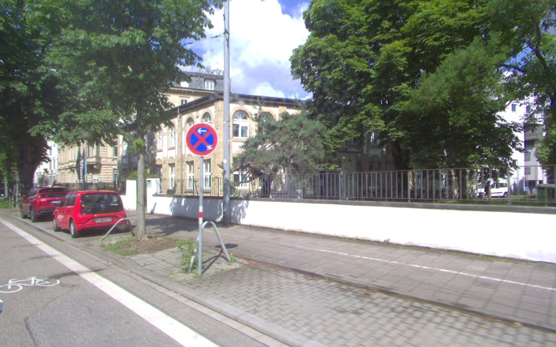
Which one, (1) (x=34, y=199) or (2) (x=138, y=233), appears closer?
(2) (x=138, y=233)

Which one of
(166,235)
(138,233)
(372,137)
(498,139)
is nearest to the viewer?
(166,235)

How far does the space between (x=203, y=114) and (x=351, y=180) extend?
12.5 metres

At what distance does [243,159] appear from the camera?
1569cm

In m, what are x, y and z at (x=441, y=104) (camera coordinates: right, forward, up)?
(7.37, 14.01, 2.97)

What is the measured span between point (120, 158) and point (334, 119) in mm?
27284

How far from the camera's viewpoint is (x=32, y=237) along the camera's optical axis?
9542mm

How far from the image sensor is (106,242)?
797 centimetres

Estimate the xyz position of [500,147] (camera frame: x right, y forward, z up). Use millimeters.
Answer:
(8848, 12341, 984)

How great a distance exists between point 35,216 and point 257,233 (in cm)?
1199

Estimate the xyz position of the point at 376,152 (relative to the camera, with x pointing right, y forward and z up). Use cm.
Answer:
(852, 2695, 176)

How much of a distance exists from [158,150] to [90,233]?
798 inches

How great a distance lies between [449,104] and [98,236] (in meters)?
14.8

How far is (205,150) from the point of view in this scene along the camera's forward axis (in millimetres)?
5544

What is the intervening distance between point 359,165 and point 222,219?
678 inches

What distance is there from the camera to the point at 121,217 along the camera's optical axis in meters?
8.97

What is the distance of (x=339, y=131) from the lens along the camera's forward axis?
1738 centimetres

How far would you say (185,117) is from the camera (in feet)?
85.8

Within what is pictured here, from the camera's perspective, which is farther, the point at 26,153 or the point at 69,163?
the point at 69,163

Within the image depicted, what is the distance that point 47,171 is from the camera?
219 ft

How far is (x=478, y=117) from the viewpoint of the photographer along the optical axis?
47.9 feet

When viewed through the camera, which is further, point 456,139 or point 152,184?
point 152,184

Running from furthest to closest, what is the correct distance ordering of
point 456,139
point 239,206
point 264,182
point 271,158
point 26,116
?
point 26,116 → point 264,182 → point 271,158 → point 456,139 → point 239,206
